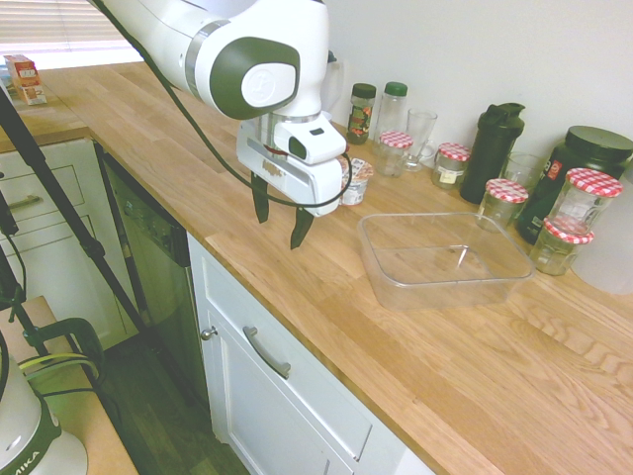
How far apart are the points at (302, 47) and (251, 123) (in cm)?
16.6
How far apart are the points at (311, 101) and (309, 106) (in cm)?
0.7
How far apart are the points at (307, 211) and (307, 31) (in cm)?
23.1
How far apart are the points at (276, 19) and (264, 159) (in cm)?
20.6
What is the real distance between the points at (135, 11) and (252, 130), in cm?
20.9
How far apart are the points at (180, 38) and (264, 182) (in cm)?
25.1
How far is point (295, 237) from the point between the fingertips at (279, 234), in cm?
5.8
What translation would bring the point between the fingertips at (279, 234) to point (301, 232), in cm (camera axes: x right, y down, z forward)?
3.9, -0.3, -5.5
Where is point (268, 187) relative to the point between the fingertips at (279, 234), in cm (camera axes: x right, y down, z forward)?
-1.6, -7.6, -1.8
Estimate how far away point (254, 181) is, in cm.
62.7
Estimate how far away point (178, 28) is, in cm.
41.7
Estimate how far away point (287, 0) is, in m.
0.409
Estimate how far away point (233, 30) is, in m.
0.386
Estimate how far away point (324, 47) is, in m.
0.457
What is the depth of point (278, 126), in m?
0.490
